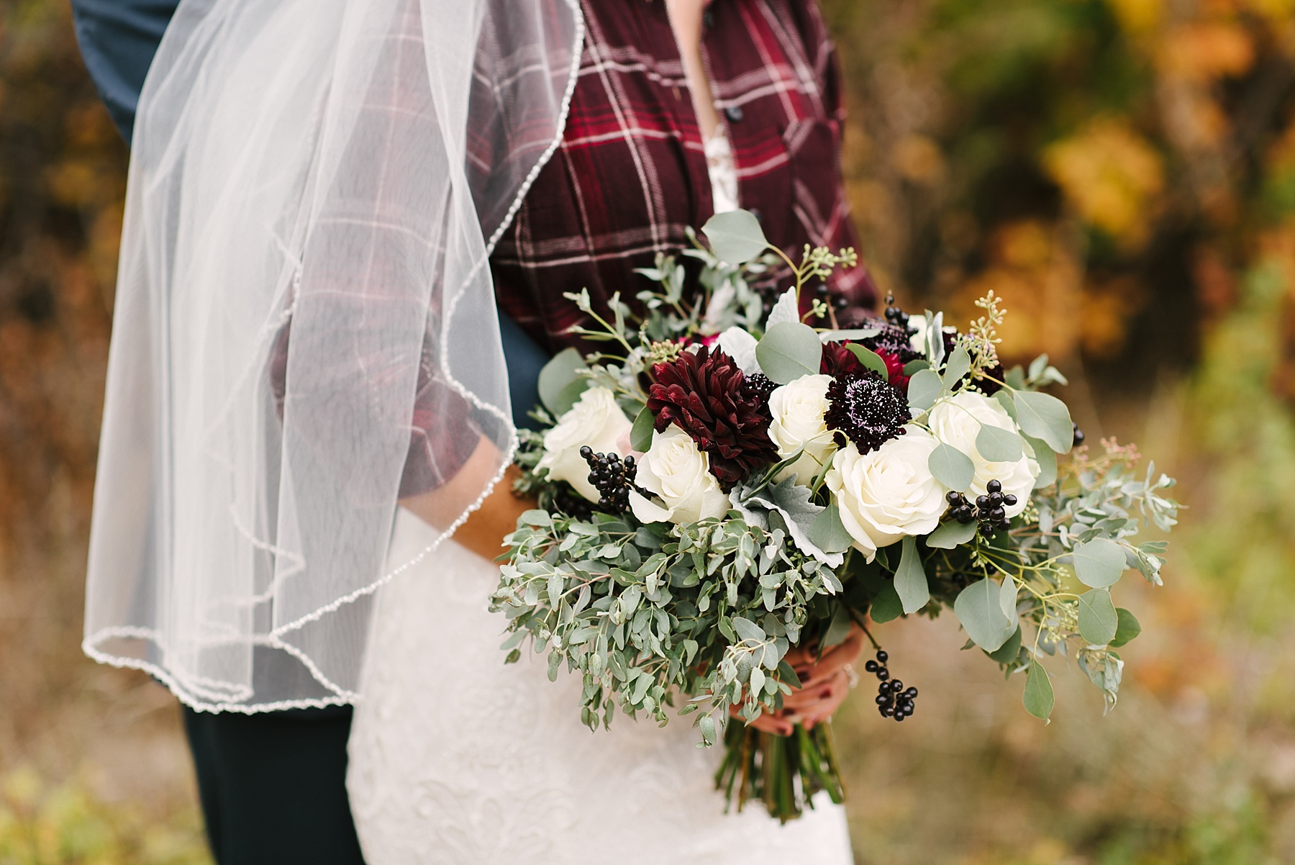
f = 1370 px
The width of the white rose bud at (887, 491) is 8 centimetres.
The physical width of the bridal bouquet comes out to 41 centimetres.
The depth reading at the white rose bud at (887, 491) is 80 centimetres.
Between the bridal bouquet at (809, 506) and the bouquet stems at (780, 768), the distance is 29 centimetres.
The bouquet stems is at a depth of 103 centimetres.
